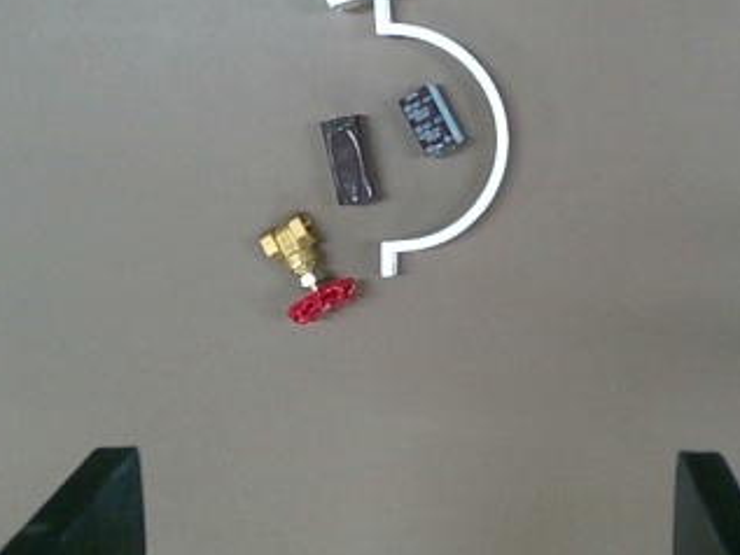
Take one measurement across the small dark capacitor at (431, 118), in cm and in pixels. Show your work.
Real size ≈ 5.2 cm
Opposite edges: (416, 88), (450, 155)
Size in the image = √((450 - 416)² + (155 - 88)²) = 75 px
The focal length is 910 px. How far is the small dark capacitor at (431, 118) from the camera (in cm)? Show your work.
Distance from the camera = focal length × real size / size in the image = 910 × 5.2 / 75 = 63.1 cm
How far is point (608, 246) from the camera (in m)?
0.660
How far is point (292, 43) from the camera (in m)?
0.657
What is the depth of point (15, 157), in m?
0.674
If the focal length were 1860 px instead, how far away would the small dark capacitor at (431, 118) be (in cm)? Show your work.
Distance from the camera = focal length × real size / size in the image = 1860 × 5.2 / 75 = 129.0 cm
